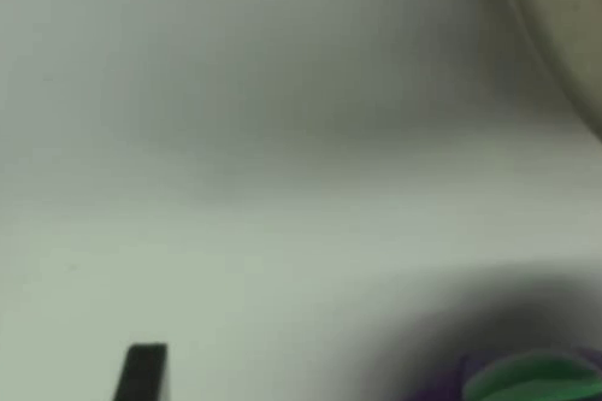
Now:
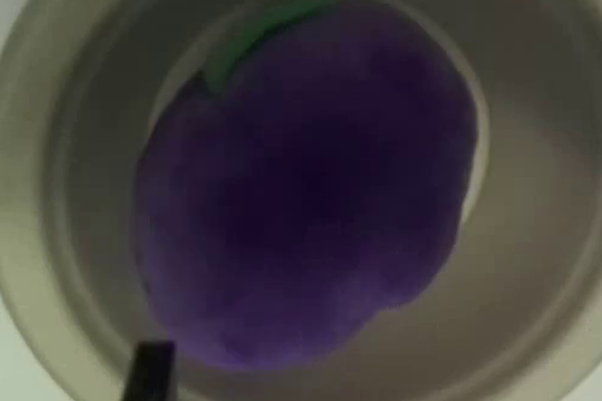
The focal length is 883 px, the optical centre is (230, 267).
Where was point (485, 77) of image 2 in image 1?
out of view
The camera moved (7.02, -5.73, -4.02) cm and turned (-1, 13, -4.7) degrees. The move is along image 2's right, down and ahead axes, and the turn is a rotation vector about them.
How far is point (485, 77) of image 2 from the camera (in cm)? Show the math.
In image 1: out of view, so can't triangulate
Depth ~ 21.2 cm
